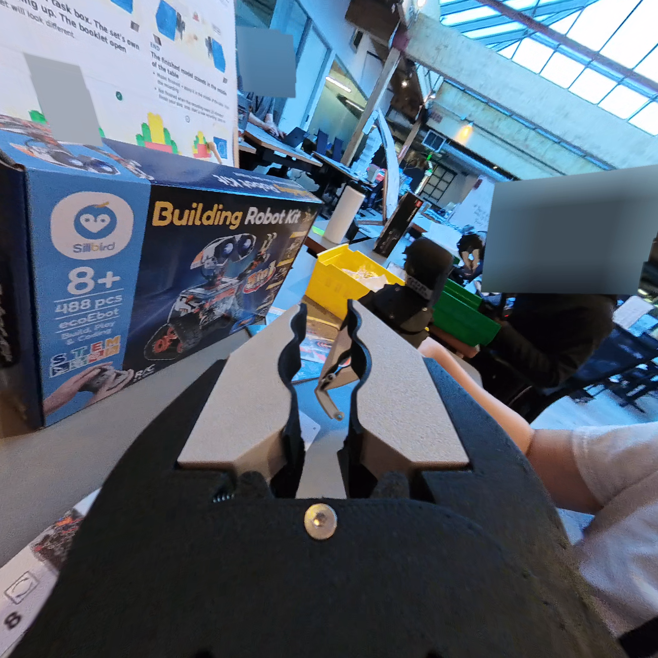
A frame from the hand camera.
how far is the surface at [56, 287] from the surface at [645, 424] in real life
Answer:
approximately 24.1 inches
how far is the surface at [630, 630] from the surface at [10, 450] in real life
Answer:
approximately 22.0 inches
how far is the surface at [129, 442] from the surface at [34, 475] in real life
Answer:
approximately 2.4 inches
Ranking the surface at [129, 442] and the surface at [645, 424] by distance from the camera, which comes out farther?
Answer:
the surface at [645, 424]
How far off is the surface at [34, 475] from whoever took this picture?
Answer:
approximately 8.4 inches
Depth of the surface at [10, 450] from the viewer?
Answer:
approximately 8.6 inches
